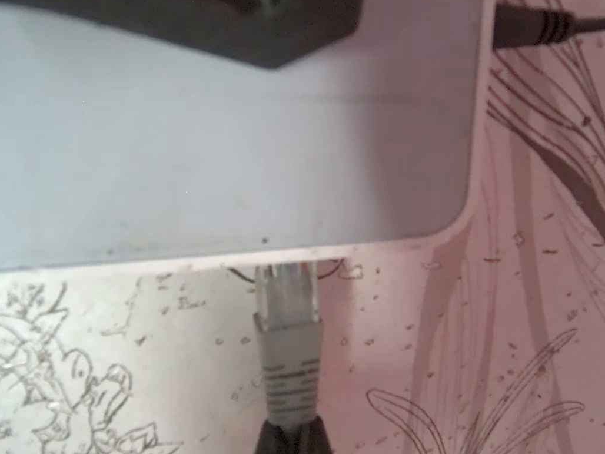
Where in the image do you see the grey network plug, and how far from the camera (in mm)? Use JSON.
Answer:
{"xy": [288, 354], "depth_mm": 81}

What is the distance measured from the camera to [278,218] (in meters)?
0.06

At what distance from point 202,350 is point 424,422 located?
2.84 inches

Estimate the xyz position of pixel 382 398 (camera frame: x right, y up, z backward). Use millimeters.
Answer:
(23, -46, -117)

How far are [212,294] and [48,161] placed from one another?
0.159 ft

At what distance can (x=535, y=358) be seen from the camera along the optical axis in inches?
5.14

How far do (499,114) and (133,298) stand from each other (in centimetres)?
10.0

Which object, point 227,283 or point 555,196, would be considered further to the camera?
point 555,196

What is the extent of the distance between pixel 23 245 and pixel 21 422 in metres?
0.06

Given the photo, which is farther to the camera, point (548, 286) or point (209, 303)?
point (548, 286)

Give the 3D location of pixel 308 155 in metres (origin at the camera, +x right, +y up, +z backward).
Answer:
(0.001, 0.011, -0.063)

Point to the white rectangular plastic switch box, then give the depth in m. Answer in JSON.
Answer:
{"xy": [132, 145], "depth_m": 0.057}

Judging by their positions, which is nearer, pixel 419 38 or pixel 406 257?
pixel 419 38

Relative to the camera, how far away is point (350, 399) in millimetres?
114

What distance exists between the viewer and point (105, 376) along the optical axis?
0.301 ft

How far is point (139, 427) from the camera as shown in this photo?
9.8 cm

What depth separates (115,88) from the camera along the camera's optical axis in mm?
55

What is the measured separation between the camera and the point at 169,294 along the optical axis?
91mm

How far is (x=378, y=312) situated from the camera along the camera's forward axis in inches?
4.29

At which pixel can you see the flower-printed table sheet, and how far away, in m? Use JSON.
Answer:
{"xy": [591, 390], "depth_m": 0.143}
